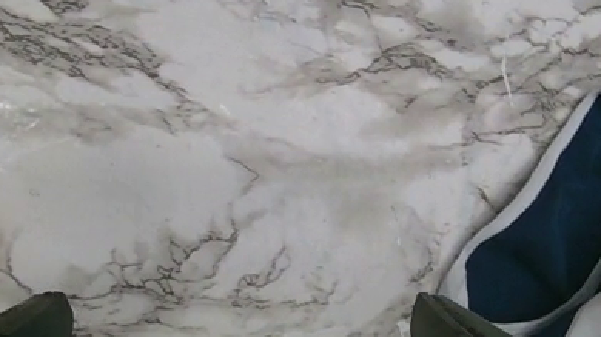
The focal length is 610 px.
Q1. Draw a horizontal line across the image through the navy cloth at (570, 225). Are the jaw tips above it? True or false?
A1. False

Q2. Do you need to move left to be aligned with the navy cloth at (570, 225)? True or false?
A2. False

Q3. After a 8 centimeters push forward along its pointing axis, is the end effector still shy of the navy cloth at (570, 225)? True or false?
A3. True

